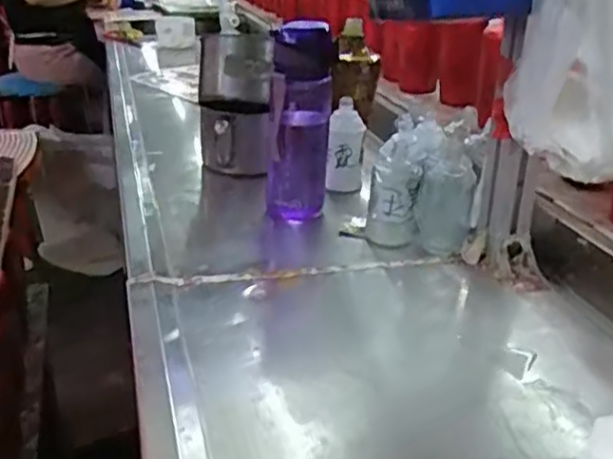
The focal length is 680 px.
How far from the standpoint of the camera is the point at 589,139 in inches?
20.70

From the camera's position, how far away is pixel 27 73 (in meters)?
2.108

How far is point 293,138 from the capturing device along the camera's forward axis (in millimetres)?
780

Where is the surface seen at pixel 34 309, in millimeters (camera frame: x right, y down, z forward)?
(-379, 111, 957)

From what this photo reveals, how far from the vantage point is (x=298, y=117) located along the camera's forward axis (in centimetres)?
76.7

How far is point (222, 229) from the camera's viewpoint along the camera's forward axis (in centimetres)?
79.9

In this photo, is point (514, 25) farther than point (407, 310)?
No

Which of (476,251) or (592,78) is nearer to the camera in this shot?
(592,78)

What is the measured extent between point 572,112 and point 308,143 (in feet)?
1.059

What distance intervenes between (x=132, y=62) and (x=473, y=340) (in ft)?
3.983

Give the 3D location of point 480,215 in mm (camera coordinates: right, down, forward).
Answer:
(189, -15, 744)

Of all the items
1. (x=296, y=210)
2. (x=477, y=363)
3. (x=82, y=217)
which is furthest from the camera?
(x=82, y=217)

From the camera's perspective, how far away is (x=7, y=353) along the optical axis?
0.603m

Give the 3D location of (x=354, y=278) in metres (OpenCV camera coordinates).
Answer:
(0.051, 0.052, 0.722)

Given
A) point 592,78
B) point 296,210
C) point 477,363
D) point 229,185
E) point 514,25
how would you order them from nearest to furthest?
point 592,78, point 514,25, point 477,363, point 296,210, point 229,185

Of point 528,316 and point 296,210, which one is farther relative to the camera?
point 296,210

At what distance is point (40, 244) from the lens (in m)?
1.998

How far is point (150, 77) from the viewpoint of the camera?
4.520 ft

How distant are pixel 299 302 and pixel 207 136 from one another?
0.298 metres

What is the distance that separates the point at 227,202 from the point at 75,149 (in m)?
1.108

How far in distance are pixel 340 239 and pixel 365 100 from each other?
26.5cm

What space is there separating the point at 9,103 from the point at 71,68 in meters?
0.410

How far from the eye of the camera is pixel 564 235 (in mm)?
739
